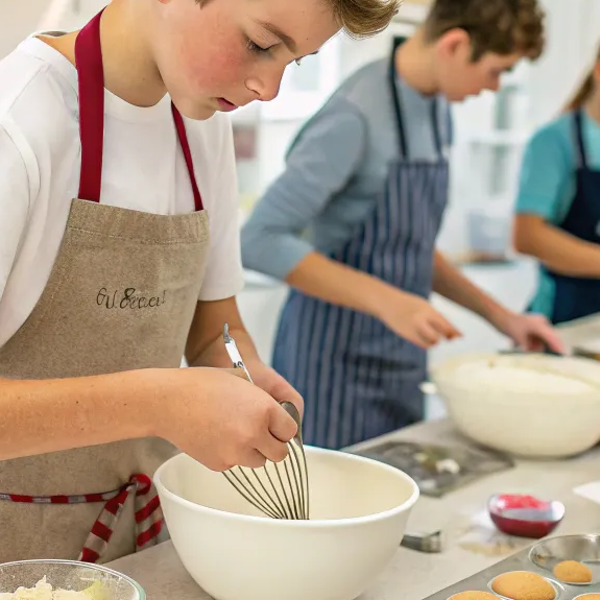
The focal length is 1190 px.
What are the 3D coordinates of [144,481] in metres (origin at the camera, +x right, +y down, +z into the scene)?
(-0.19, 0.23, 1.49)

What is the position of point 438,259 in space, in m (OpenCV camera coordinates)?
(0.31, -0.09, 2.70)

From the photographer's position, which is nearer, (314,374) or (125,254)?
(125,254)

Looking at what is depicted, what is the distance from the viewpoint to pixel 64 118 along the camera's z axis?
1.26 meters

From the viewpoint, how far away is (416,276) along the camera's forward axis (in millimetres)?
2622

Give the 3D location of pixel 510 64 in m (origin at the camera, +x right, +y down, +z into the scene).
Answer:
(0.43, -0.48, 2.41)

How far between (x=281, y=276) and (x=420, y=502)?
0.74 metres

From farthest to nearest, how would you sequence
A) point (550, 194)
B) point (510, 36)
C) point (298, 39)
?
point (550, 194), point (510, 36), point (298, 39)

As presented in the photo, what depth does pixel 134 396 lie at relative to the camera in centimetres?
114

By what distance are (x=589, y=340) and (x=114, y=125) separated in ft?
5.97

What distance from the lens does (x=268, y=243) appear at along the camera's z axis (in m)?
2.33

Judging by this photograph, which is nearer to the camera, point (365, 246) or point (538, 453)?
point (538, 453)

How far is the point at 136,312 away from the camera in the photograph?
1388 millimetres

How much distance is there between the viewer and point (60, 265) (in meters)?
1.29

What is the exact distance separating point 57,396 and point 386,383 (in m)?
1.54

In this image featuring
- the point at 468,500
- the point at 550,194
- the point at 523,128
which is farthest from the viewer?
the point at 523,128

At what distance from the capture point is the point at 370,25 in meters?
1.21

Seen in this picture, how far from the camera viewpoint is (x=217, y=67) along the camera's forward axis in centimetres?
118

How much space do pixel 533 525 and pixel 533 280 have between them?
11.7 feet

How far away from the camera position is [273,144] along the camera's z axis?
13.1 feet

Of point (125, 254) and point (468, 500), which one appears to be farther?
point (468, 500)

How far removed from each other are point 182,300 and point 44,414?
0.37 meters

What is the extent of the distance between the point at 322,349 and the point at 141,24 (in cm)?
139
